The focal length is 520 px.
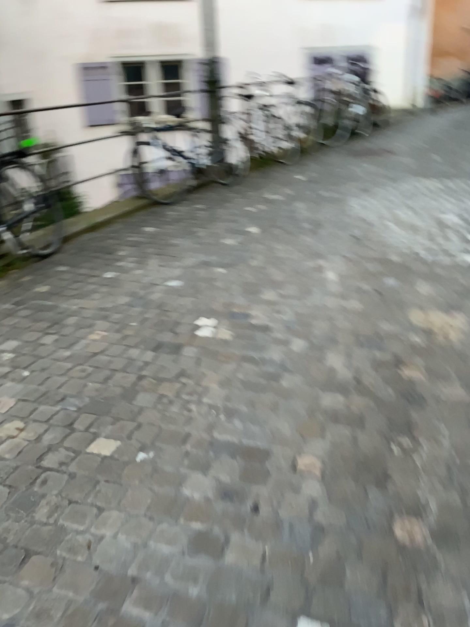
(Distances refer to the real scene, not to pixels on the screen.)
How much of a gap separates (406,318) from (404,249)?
3.48 ft

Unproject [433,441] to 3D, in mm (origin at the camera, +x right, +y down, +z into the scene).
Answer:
(691, 465, 1810)

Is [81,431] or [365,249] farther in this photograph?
[365,249]

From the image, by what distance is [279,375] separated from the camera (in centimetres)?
225

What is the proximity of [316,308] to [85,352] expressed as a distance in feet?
3.98

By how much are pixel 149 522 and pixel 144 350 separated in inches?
42.0

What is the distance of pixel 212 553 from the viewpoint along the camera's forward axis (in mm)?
1419

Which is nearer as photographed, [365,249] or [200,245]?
[365,249]

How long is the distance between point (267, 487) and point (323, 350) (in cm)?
91

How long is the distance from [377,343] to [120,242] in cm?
246

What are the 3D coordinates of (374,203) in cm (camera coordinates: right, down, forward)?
(127, -93, 472)

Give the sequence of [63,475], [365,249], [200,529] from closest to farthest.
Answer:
[200,529]
[63,475]
[365,249]

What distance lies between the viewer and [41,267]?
12.2 ft

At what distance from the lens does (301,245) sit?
12.6ft

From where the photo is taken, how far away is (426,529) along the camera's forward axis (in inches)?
57.8

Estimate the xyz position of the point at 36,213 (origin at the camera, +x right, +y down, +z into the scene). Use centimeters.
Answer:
(-148, -70, 392)

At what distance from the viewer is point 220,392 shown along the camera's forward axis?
215cm

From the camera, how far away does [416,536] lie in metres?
1.45

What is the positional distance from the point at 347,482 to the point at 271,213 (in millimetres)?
3353

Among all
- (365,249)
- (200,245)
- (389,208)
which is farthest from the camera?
(389,208)

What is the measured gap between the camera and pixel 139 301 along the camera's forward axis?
3.05m

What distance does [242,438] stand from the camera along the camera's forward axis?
6.15 feet

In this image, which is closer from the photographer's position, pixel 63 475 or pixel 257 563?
pixel 257 563
